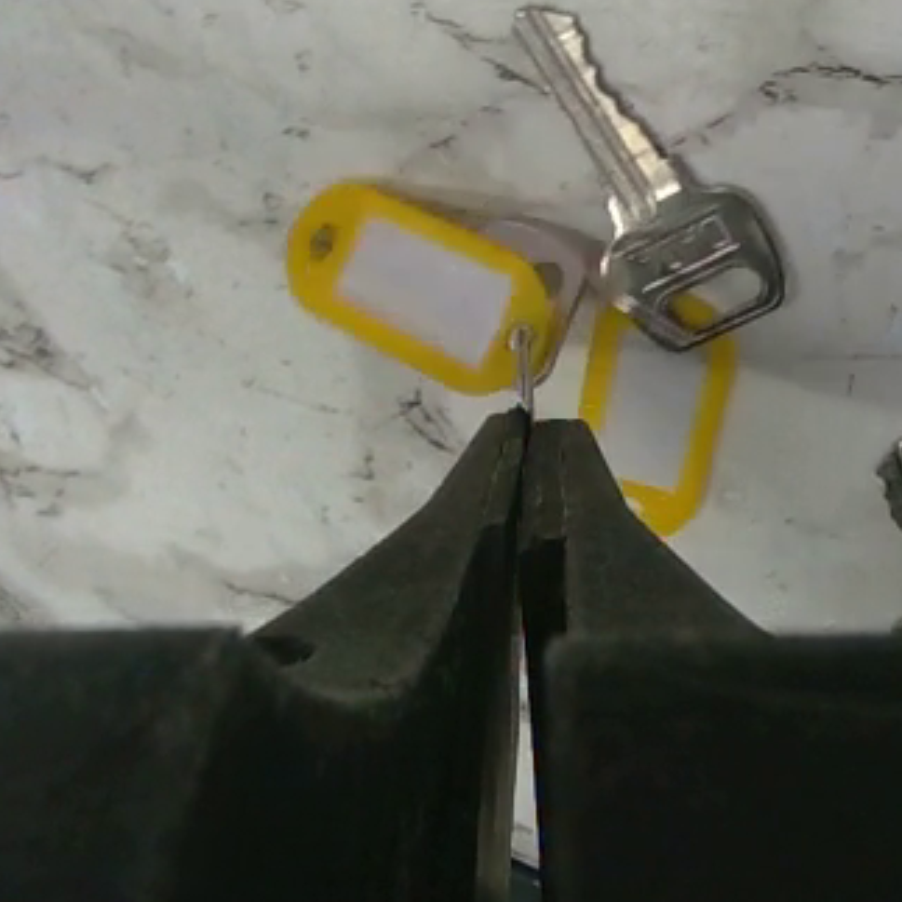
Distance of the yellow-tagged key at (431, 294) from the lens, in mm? 159 mm
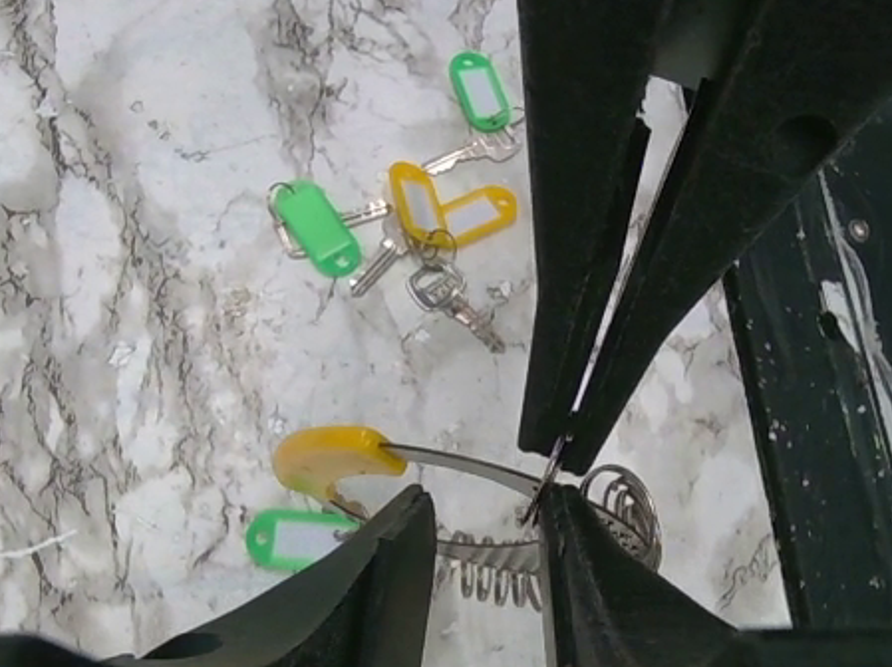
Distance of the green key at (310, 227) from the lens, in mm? 345 mm
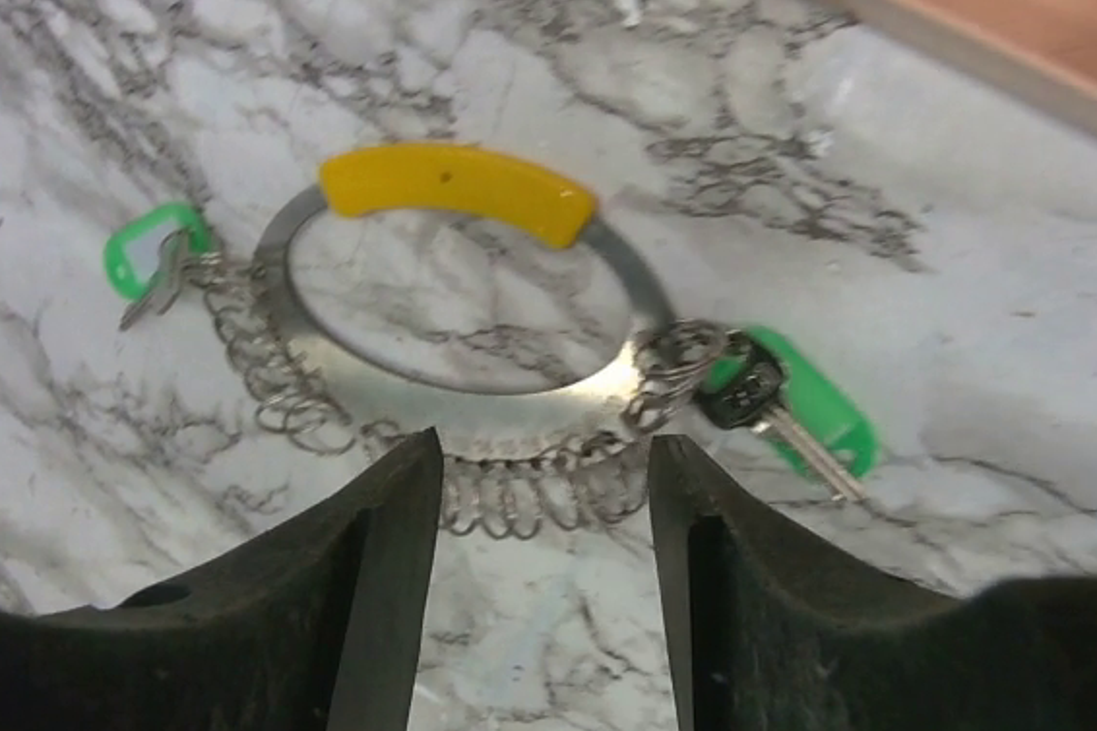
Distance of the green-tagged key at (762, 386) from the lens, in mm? 189 mm
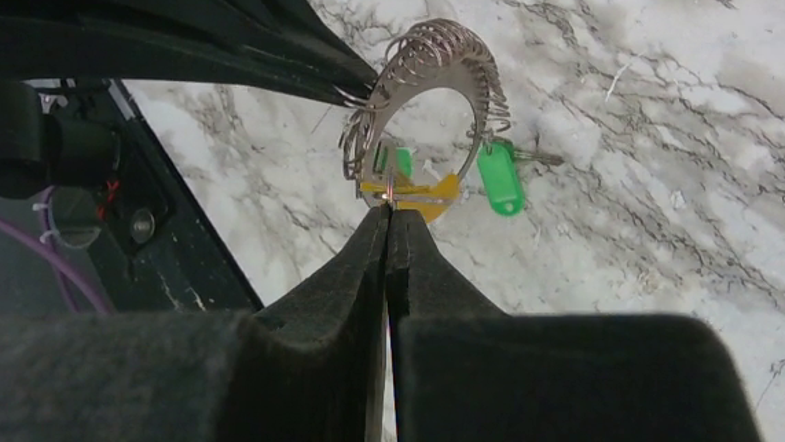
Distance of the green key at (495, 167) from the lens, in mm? 331 mm
